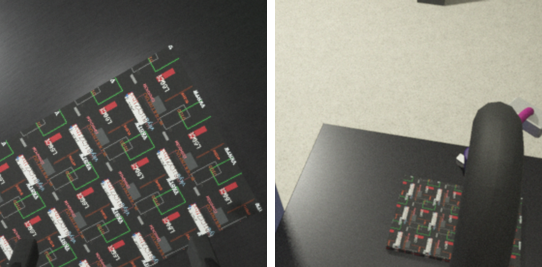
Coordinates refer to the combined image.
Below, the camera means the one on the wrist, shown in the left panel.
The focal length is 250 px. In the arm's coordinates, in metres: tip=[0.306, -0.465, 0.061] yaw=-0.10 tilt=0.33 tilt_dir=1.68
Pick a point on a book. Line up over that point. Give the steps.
Book: at (105, 183)
Spot straight below the gripper: (121, 170)
Error right in the picture ≈ -0.014 m
Error up in the picture ≈ -0.011 m
Picture right, in the arm's axes = (cos(yaw), sin(yaw)) = (cos(-0.10), sin(-0.10)) = (0.995, -0.100)
Picture up, in the arm's axes = (-sin(yaw), cos(yaw)) = (0.100, 0.995)
Move = error right * picture right + error up * picture up = -0.014 * (0.995, -0.100) + (-0.011) * (0.100, 0.995) = (-0.015, -0.010) m
New position = tip + move = (0.306, -0.465) + (-0.015, -0.010) = (0.291, -0.475) m
Length of the move = sqrt((-0.015)^2 + (-0.010)^2) = 0.018 m
Already lined up (within 0.02 m)? 0.018 < 0.02, so yes
